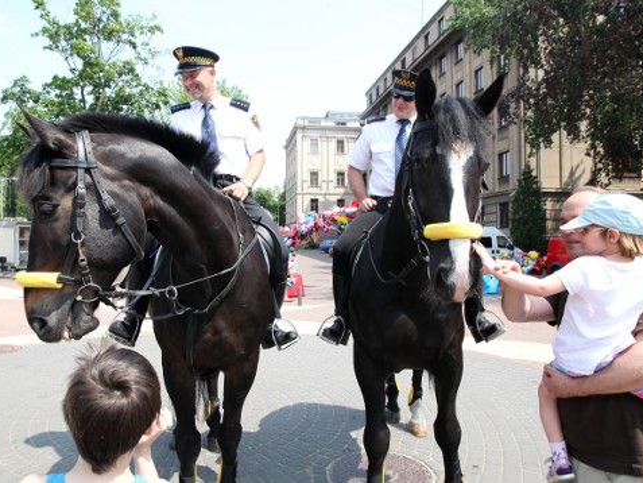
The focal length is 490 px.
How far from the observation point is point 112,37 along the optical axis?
74.4 ft

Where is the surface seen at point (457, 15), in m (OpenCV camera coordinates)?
(6.46, -10.73, 23.35)

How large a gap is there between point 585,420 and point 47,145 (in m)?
2.69

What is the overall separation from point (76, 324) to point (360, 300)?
1815 millimetres

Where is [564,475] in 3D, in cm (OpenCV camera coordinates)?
(111, 107, 225)

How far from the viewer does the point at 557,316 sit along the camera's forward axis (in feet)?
8.32

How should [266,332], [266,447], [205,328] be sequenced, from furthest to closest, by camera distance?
1. [266,447]
2. [266,332]
3. [205,328]

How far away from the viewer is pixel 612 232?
209 centimetres

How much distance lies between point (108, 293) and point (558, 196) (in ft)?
102

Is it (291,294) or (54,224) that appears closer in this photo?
(54,224)

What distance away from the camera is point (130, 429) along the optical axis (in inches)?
65.5

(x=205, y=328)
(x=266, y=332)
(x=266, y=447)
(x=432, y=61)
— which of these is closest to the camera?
(x=205, y=328)

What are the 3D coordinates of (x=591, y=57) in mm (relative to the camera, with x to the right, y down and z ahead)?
(8547, -5837, 15692)

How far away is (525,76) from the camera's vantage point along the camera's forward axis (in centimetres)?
1957

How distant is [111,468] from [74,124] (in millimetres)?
1690

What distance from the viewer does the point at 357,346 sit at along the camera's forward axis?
3358 mm

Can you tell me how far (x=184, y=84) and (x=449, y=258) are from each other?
2.67 metres

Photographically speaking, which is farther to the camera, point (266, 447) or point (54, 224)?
point (266, 447)

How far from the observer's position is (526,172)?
28729 mm

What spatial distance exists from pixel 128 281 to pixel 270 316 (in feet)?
3.65

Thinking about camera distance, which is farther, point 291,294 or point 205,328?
point 291,294

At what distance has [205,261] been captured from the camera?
294 centimetres

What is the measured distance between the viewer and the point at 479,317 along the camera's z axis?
3.41 m
